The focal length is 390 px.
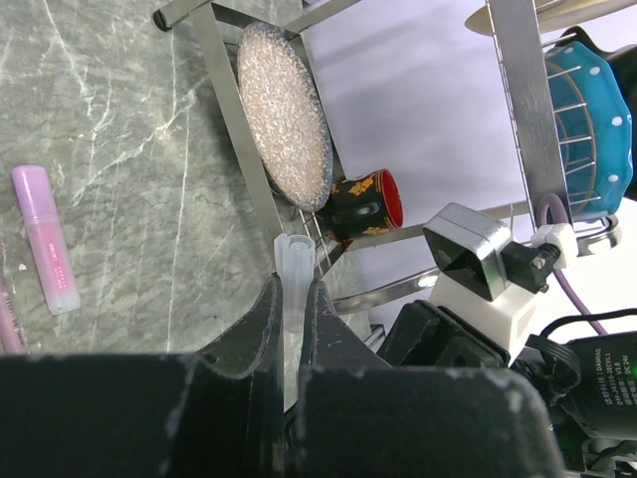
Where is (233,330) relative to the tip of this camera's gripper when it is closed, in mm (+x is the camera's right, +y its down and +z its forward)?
(-14, 4, -56)

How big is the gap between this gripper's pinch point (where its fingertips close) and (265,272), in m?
0.405

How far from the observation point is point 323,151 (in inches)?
26.65

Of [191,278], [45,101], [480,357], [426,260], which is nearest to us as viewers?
[480,357]

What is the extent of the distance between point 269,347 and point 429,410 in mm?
57

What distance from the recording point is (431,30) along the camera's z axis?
2.381 ft

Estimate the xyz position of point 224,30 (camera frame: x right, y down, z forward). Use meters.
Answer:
(-0.109, -0.247, 0.453)

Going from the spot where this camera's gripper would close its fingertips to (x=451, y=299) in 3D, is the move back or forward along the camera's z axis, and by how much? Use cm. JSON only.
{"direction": "forward", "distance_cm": 7.7}

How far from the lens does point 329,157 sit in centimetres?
68.9

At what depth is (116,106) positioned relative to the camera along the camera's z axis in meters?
0.390

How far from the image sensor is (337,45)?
81.3cm

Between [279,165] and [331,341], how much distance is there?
470 mm

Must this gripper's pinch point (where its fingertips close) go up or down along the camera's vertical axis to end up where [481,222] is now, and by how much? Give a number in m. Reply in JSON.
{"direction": "up", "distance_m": 0.027}

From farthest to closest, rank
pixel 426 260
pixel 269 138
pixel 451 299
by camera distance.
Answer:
pixel 426 260 → pixel 269 138 → pixel 451 299

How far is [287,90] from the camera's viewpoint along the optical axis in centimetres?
60.0

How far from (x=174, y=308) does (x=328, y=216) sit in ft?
0.980

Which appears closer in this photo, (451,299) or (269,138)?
(451,299)

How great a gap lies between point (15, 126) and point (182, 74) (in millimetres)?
214

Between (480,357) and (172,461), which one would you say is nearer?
(172,461)

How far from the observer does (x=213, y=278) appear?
0.463 metres

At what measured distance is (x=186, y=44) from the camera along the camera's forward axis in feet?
1.597

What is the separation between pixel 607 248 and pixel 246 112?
0.419 m

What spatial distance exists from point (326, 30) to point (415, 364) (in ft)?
2.626

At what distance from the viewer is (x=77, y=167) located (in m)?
0.345

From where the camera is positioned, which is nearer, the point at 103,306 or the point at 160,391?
the point at 160,391

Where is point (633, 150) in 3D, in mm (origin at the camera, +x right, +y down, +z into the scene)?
(292, -84, 355)

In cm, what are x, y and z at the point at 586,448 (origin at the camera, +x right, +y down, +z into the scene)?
(18.0, 13.8, 25.8)
